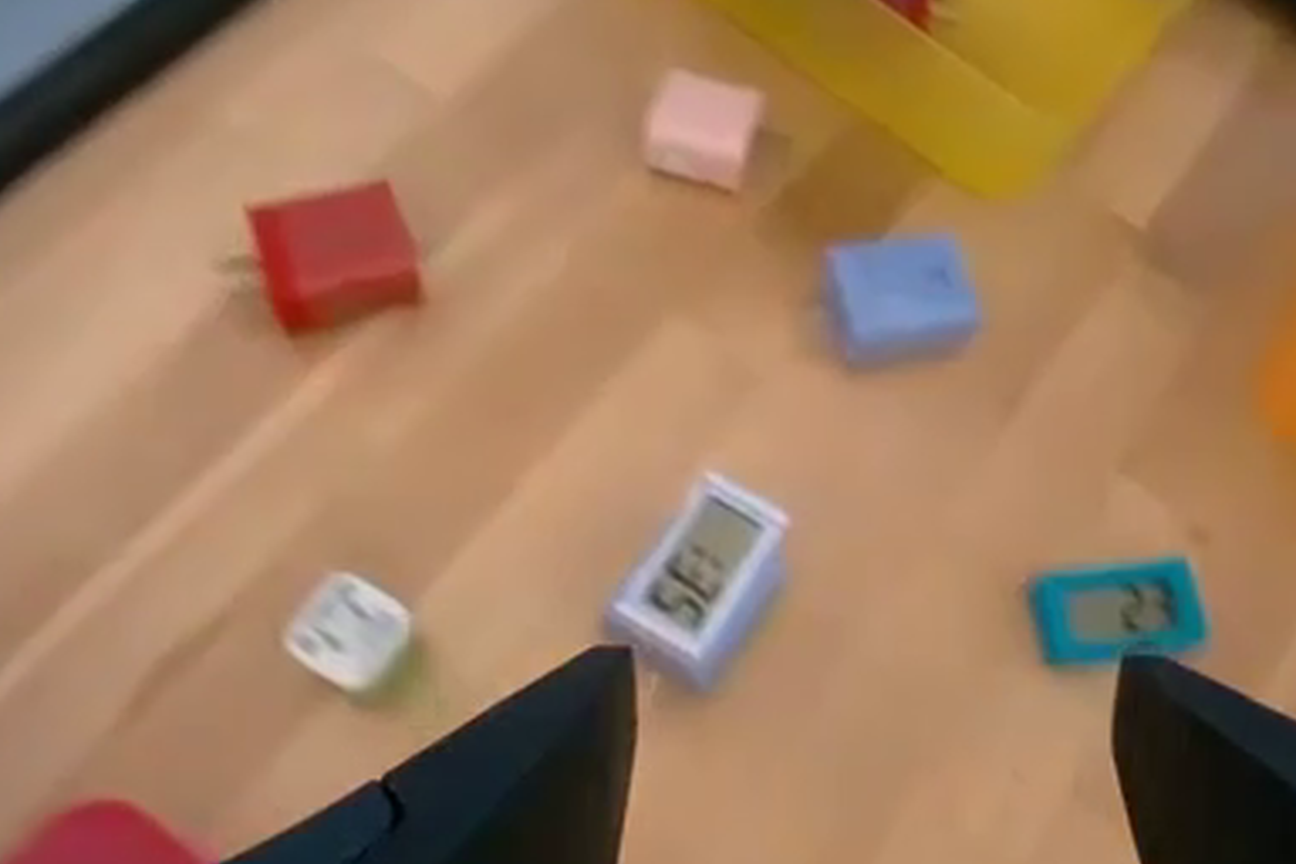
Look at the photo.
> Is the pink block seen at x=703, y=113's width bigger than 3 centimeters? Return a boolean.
True
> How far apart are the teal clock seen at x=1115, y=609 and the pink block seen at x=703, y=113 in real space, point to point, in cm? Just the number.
26.6
